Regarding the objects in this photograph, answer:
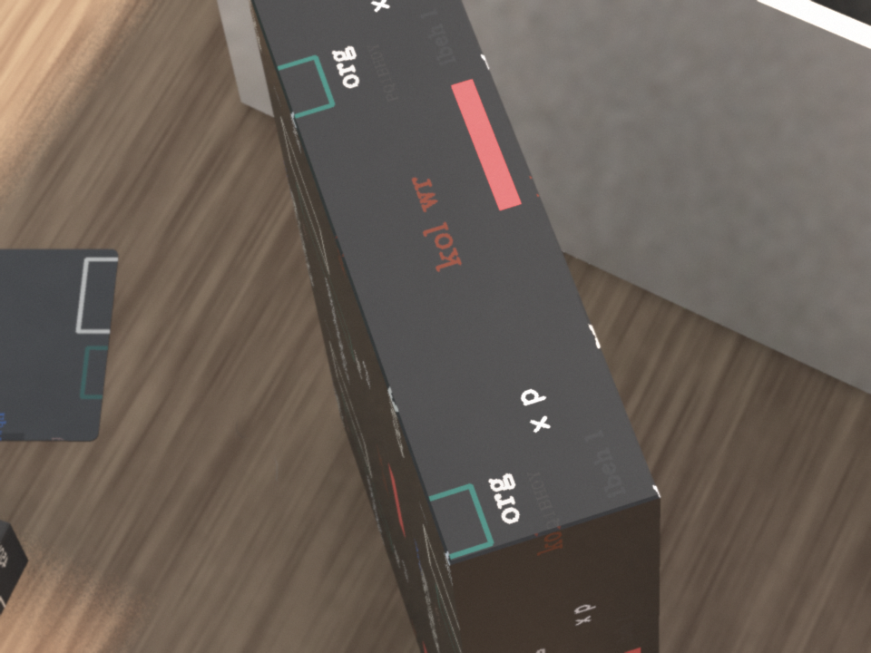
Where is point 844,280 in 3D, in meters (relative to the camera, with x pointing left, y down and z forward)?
(-0.147, -0.016, 0.970)

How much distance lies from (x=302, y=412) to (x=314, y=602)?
0.263ft

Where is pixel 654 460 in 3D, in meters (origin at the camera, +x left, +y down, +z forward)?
(-0.083, 0.051, 1.025)

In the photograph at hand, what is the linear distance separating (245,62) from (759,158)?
0.806ft

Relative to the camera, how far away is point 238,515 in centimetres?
102.6

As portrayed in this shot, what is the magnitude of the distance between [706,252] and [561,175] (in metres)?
0.062

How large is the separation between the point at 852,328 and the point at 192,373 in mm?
257

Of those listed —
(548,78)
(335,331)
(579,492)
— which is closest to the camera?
(579,492)

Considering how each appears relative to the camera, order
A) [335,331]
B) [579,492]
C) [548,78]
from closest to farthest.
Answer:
[579,492] → [335,331] → [548,78]

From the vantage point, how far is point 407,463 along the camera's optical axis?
737mm

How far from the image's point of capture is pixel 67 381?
1.058 metres

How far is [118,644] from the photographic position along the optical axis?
1004 mm

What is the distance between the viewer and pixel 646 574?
0.745m

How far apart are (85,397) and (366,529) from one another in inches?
4.94

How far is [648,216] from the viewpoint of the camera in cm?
100.9

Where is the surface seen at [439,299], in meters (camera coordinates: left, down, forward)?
(-0.001, -0.007, 0.736)

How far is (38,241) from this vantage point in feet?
3.580

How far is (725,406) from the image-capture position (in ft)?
3.393

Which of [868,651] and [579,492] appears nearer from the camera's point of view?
[579,492]

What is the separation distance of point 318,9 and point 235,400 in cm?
29.4

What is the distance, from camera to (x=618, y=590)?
749mm

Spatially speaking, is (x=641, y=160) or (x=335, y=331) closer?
(x=335, y=331)

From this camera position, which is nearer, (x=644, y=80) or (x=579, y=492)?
(x=579, y=492)
